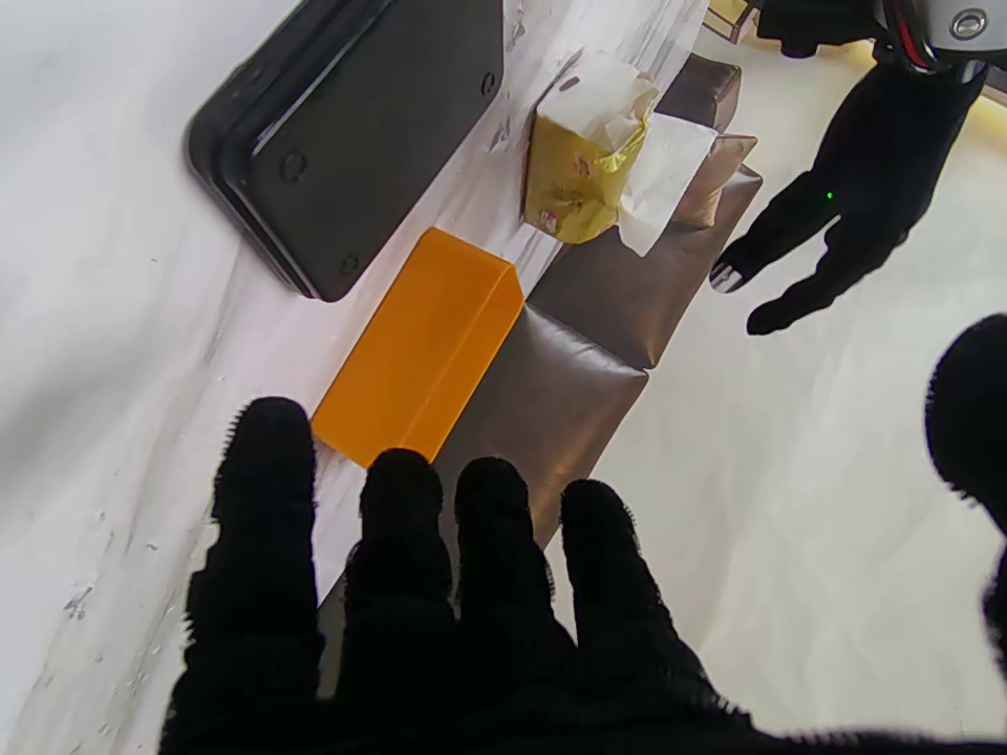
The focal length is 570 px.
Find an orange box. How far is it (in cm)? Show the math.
Pixel: (451, 307)
Opposite edges: (358, 462), (484, 252)
Span in pixels = √((484 - 358)² + (462 - 252)²) = 245 px
True span ≈ 15.3 cm
Depth = focal length × true span / span in pixels = 570 × 15.3 / 245 = 35.6 cm
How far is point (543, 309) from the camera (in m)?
0.782
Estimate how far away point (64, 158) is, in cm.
14.8
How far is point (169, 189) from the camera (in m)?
0.181
